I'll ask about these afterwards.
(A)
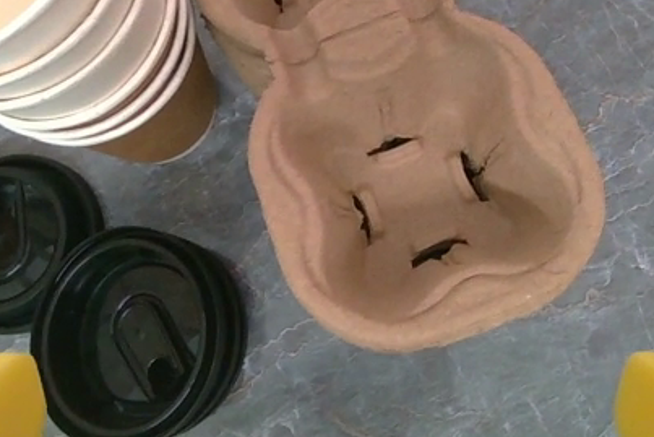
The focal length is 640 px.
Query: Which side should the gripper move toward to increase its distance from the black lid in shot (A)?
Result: right
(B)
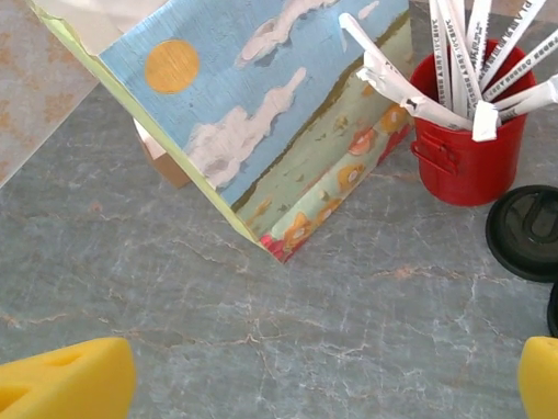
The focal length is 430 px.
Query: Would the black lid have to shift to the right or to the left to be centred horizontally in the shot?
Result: left
